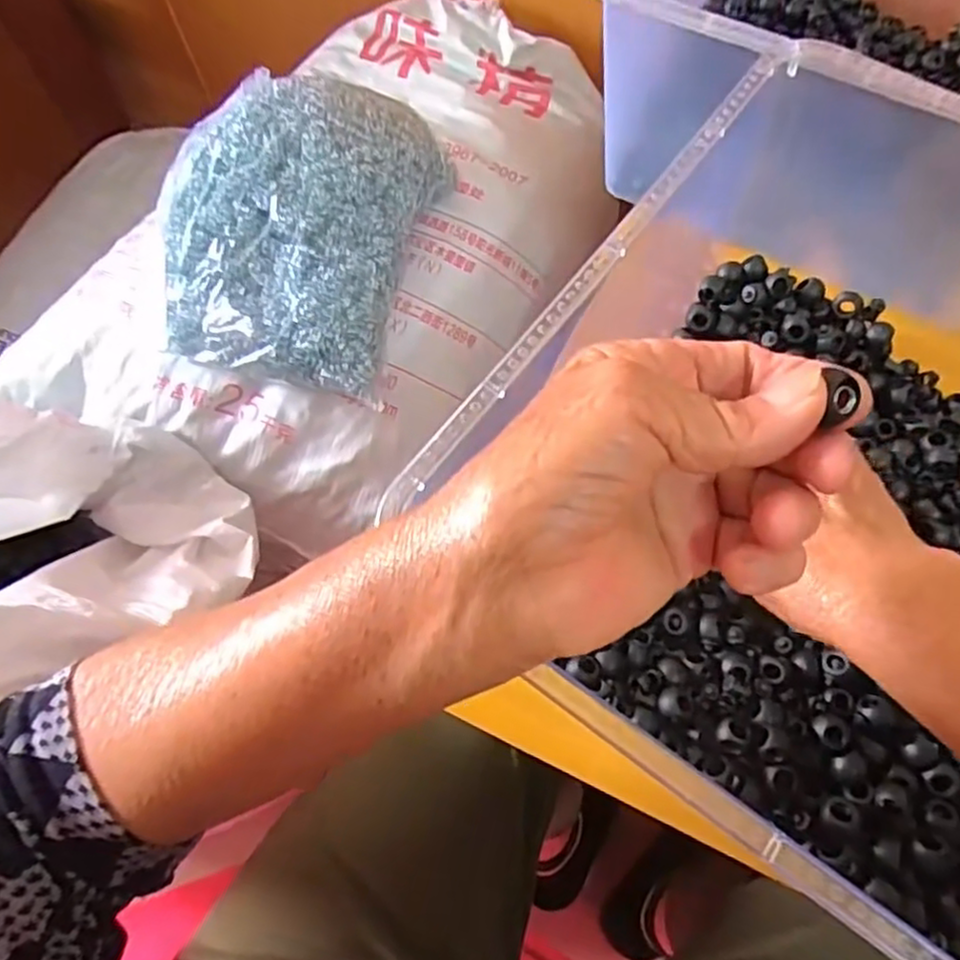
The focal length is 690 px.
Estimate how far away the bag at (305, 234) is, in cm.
48.9
